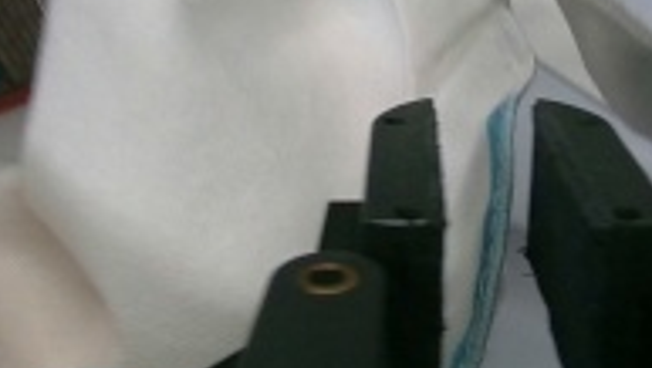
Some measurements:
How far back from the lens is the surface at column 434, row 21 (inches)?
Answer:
The camera is 6.7 in from the surface at column 434, row 21.
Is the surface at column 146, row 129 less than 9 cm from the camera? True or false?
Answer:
false
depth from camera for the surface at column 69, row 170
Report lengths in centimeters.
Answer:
It's 13.6 cm away.
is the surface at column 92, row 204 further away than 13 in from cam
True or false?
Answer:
false
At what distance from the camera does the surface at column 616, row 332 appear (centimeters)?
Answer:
Looks like 7.4 cm.
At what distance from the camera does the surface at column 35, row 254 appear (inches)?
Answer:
I'd estimate 6.1 in.
